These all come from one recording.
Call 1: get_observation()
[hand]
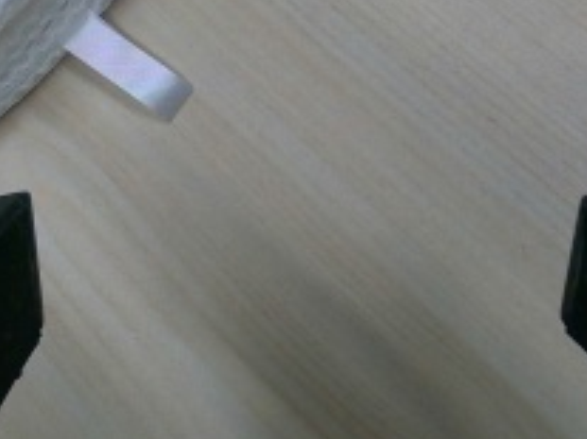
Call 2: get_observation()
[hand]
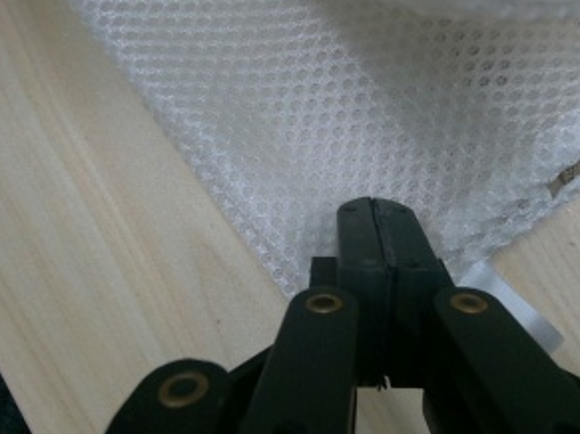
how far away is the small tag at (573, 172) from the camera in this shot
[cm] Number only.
9.4
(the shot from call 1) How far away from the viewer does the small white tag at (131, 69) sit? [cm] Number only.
14.6
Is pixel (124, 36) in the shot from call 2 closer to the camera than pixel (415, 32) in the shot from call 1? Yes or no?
yes
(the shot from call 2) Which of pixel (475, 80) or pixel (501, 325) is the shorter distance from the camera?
pixel (501, 325)
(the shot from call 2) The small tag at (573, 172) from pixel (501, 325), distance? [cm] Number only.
5.7
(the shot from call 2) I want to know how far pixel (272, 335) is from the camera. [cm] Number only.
11.7
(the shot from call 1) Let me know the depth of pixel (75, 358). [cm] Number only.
14.6
